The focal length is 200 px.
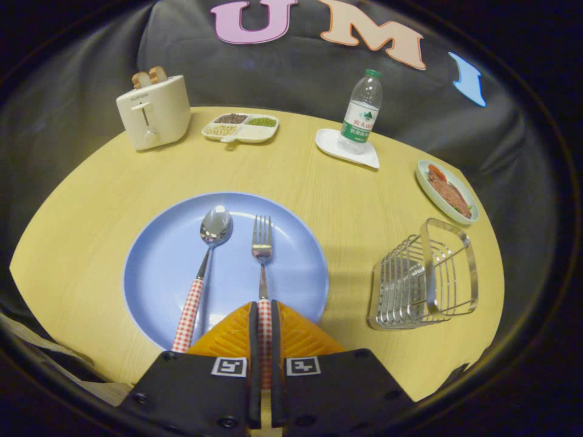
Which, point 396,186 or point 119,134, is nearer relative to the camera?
point 396,186

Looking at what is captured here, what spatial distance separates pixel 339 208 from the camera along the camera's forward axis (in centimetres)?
28.3

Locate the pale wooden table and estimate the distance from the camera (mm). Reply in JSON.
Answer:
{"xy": [104, 200], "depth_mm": 234}

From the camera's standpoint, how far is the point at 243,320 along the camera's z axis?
107 millimetres

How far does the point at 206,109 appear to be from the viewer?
0.500m

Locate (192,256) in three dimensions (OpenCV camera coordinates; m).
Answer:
(-0.108, 0.048, 0.196)

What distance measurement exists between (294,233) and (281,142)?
0.848ft

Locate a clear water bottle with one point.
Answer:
(361,112)

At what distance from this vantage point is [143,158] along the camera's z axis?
0.311 metres

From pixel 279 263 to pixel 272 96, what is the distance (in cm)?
60.1

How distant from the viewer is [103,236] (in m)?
0.196

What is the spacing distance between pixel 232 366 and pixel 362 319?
0.579ft

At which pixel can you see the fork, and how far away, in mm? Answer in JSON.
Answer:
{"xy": [262, 255], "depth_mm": 201}

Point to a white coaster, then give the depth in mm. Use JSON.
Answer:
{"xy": [344, 149], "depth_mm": 393}

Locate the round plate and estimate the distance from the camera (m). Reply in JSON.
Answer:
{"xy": [165, 267], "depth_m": 0.179}

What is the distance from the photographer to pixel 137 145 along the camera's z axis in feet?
1.008

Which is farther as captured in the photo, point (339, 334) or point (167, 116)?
point (167, 116)

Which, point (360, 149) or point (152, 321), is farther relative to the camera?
point (360, 149)

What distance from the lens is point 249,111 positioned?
503mm

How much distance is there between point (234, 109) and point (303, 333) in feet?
2.113

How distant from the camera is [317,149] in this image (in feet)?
1.263

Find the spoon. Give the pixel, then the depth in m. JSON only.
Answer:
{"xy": [215, 226], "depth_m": 0.215}

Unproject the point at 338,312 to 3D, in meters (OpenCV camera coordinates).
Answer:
(0.054, 0.114, 0.188)
